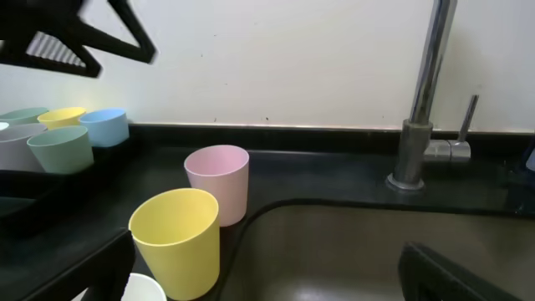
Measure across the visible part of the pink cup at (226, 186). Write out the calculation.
Real size: about 6.5 cm
Edge pixels: (191, 186), (247, 186)
Size in the image = 247 - 191 = 56 px
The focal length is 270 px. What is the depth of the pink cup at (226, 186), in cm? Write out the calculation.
Distance = focal length * real size / size in the image = 270 * 6.5 / 56 = 31.3 cm
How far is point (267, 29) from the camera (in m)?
0.45
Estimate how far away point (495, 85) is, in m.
0.44
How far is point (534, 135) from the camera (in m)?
0.46
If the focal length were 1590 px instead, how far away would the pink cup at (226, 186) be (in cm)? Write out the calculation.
Distance = focal length * real size / size in the image = 1590 * 6.5 / 56 = 184.6 cm
